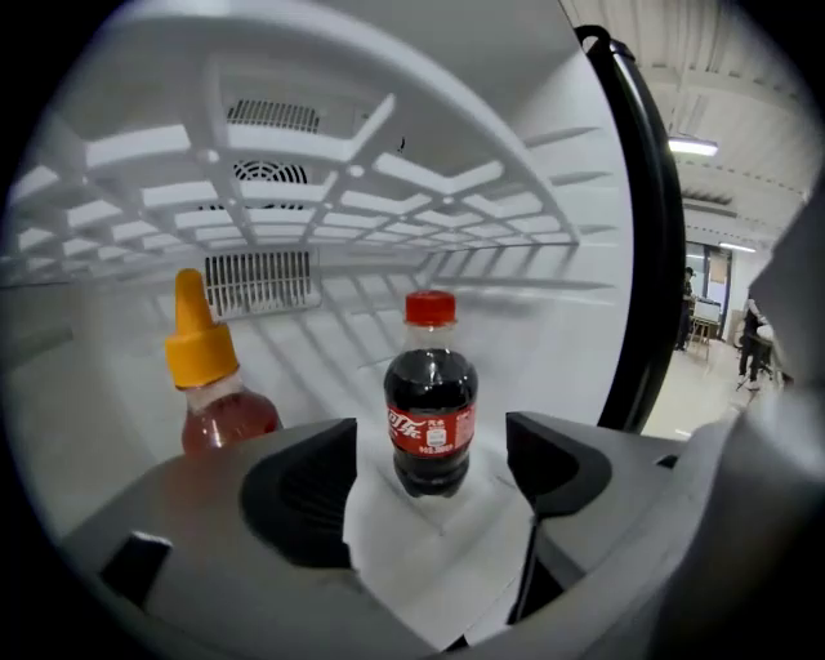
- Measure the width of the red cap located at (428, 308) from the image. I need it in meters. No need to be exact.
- 0.02 meters
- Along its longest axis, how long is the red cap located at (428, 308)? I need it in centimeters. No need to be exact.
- 3 centimeters
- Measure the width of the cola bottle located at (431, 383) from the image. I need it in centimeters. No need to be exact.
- 5 centimeters
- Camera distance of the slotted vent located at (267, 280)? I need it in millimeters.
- 133 millimeters
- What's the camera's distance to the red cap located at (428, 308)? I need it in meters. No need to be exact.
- 0.10 meters
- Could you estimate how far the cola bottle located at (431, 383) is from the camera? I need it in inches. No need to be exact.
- 4 inches
